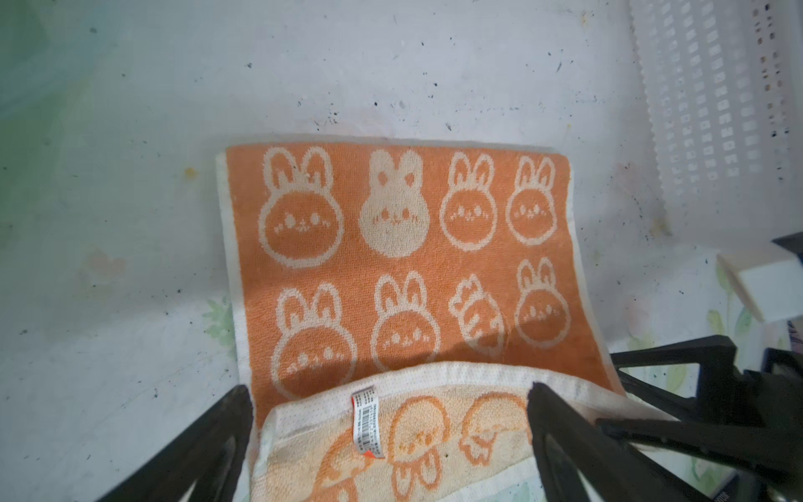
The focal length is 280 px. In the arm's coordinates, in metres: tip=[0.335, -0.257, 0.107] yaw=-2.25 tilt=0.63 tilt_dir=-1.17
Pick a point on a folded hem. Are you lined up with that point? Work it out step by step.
Folded hem: at (434, 377)
Spot straight below the gripper: (342, 340)
Gap right in the picture ≈ 0.058 m
Gap up in the picture ≈ -0.026 m
Picture right, in the arm's axes = (cos(yaw), sin(yaw)) = (cos(-2.25), sin(-2.25)) = (-0.628, -0.778)
Picture up, in the arm's axes = (-sin(yaw), cos(yaw)) = (0.778, -0.628)
Move = gap right × picture right + gap up × picture up = 0.058 × (-0.628, -0.778) + (-0.026) × (0.778, -0.628) = (-0.057, -0.029) m
Goal = tip + move = (0.335, -0.257) + (-0.057, -0.029) = (0.278, -0.286) m
Distance to move = √((-0.057)² + (-0.029)²) = 0.064 m
Lined up (within 0.02 m)? 0.064 ≥ 0.02, so no
